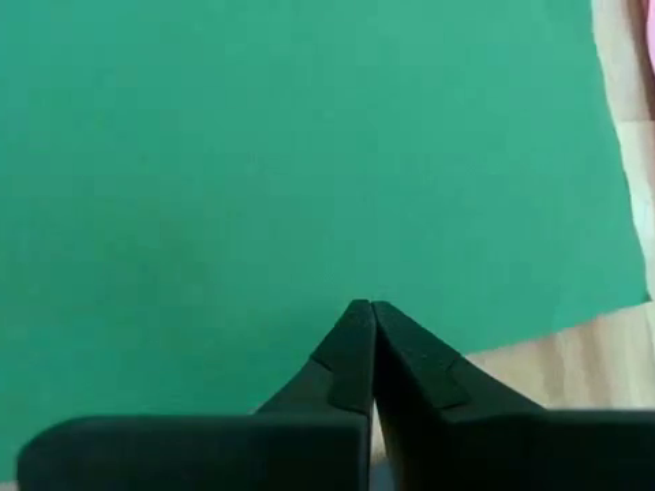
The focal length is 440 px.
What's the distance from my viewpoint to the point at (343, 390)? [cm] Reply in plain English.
The estimated depth of the point at (343, 390) from the camera is 6.3 cm.
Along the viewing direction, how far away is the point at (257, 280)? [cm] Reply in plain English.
The z-distance from the camera to the point at (257, 280) is 12.6 cm.
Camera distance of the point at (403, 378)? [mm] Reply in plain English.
The camera sees the point at (403, 378) at a depth of 75 mm.
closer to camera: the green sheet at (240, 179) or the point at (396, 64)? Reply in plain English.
Measured from the camera, the closer of the green sheet at (240, 179) and the point at (396, 64) is the green sheet at (240, 179).
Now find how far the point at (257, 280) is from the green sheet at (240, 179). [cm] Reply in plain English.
The estimated distance from the point at (257, 280) to the green sheet at (240, 179) is 2.9 cm.
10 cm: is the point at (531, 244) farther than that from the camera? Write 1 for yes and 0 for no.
1
